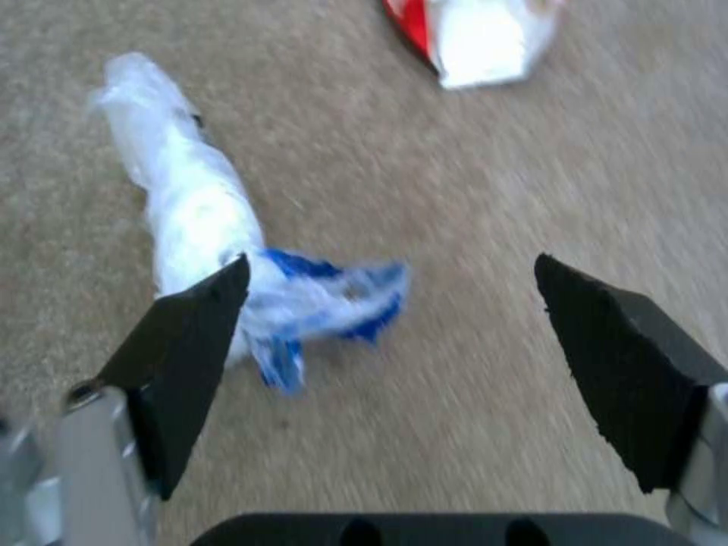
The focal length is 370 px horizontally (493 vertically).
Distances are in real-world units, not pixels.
Based on this photo, what's the distance between the spot at (x=623, y=248) and the spot at (x=529, y=164)? Answer in a sentence.
The Euclidean distance from the spot at (x=623, y=248) to the spot at (x=529, y=164) measures 0.080 m.
Taking depth into account, what's the distance between the spot at (x=450, y=277) and the spot at (x=656, y=287)? Answer in a sentence.
Measured point to point, the spot at (x=450, y=277) and the spot at (x=656, y=287) are 0.146 m apart.
i need the depth for the spot at (x=450, y=277)
Answer in a sentence.
Looking through the camera, the spot at (x=450, y=277) is about 0.248 m away.
camera to the spot at (x=559, y=370) longer than camera to the spot at (x=636, y=56)? Answer yes or no.
no
The spot at (x=559, y=370) and the spot at (x=620, y=426): distance? Answer in a sentence.
The actual distance between the spot at (x=559, y=370) and the spot at (x=620, y=426) is close to 0.153 m.
What's the z-distance of the spot at (x=623, y=248) from the camera? Answer in a sentence.
In this image, the depth of the spot at (x=623, y=248) is roughly 0.265 m.
Do you think the spot at (x=529, y=164) or the spot at (x=620, y=426) is closer to the camera? Answer in a sentence.
Between the spot at (x=529, y=164) and the spot at (x=620, y=426), the one more in the foreground is the spot at (x=620, y=426).
